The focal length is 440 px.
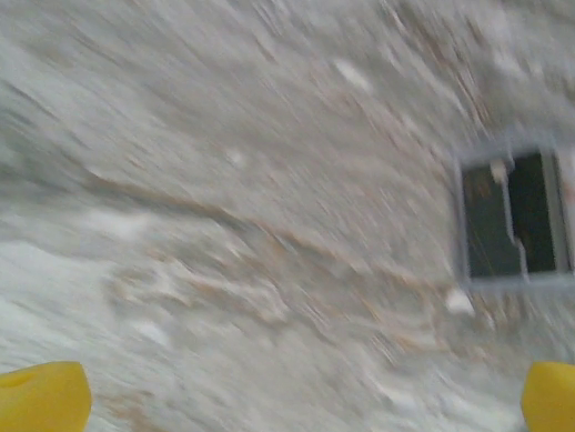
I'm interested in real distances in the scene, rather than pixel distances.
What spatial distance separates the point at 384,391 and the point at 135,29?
0.914 feet

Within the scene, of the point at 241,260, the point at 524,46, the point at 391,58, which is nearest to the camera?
the point at 241,260

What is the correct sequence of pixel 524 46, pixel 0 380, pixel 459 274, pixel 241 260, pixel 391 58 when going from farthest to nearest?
pixel 524 46, pixel 391 58, pixel 459 274, pixel 241 260, pixel 0 380

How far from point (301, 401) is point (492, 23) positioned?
356 millimetres

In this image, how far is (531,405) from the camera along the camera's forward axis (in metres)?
0.089

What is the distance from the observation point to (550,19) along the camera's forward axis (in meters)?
0.409

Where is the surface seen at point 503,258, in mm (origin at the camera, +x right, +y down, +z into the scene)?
(143, 28, 284)

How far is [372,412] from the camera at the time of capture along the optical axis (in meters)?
0.259

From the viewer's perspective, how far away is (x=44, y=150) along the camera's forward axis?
0.812 feet

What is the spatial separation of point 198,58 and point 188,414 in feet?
0.718

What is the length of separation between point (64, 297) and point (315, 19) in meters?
0.255

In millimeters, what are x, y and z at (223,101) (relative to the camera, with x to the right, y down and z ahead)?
(-42, -75, 288)

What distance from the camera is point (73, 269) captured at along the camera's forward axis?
23.5 cm

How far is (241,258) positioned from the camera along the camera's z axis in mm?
262

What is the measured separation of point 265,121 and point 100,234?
126mm

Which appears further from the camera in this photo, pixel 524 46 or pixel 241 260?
pixel 524 46

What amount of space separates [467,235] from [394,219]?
0.186 ft

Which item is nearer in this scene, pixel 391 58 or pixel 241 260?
pixel 241 260

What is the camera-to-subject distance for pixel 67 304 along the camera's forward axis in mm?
229

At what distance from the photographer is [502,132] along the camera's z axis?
1.155ft

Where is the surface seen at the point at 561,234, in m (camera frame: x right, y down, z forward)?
(0.172, 0.012, 0.266)

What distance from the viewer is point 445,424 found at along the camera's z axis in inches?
10.61

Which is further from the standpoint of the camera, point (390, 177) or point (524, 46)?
point (524, 46)
